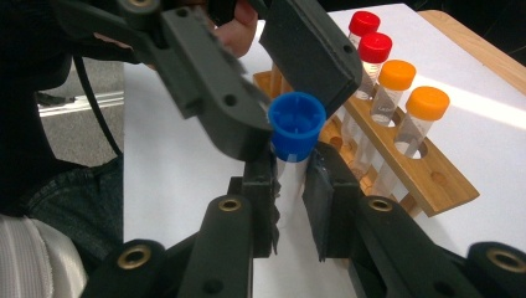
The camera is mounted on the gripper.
With respect to the wooden rack at (441, 189), is the blue-capped tube on the right or the left as seen in the photo?
1) left
2) right
Answer: 1
To be at the blue-capped tube, must the red cap at (375, 46) go farther from the camera or closer to it?
1) closer
2) farther
Answer: 1
Looking at this image, is the red cap at (375, 46) narrow enough for a gripper whose fingers open to 2 in?
1) Yes
2) No
Answer: 1
If you start at the wooden rack at (441, 189) and move toward the red cap at (375, 46) in the picture, do you go down or up?
1) down
2) up
Answer: 2
